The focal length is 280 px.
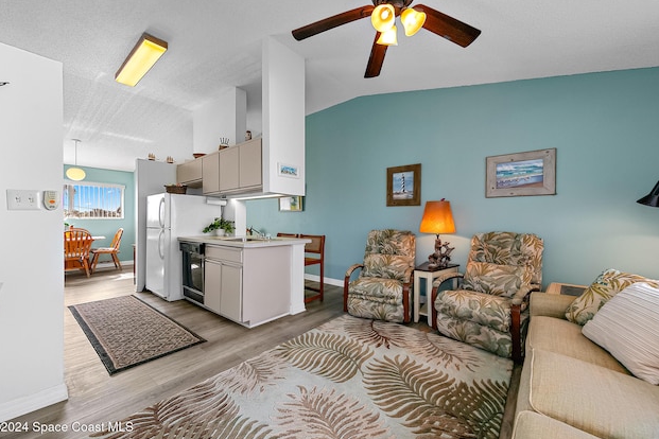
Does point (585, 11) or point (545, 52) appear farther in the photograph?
point (545, 52)

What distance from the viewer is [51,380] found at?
1.67 meters

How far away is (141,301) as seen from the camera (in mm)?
3673

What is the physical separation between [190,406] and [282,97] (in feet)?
9.17

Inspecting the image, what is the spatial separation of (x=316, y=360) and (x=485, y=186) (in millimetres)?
2593

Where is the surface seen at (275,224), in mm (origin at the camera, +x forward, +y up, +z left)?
(5662, -100, 1108)

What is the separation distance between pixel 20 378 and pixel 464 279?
340 centimetres

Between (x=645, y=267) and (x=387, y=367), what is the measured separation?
243cm

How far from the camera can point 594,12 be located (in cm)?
185

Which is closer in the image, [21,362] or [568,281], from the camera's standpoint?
[21,362]

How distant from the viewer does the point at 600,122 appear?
2578 mm

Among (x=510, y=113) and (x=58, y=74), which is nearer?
(x=58, y=74)

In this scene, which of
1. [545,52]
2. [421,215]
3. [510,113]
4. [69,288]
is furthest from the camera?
[69,288]

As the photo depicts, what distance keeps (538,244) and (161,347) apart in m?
3.57

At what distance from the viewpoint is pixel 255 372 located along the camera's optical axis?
200 cm

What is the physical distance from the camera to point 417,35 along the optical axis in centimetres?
242

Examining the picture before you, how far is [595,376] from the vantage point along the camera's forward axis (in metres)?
1.13

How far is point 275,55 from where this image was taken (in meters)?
2.84

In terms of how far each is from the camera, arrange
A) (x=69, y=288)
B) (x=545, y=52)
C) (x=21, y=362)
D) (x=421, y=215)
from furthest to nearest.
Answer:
(x=69, y=288)
(x=421, y=215)
(x=545, y=52)
(x=21, y=362)

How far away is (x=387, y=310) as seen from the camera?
116 inches

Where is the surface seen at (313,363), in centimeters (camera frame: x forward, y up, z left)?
(214, -112, 12)

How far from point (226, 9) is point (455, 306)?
3.20 m

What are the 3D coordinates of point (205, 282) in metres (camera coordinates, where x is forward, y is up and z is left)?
(3.25, -0.75, 1.46)
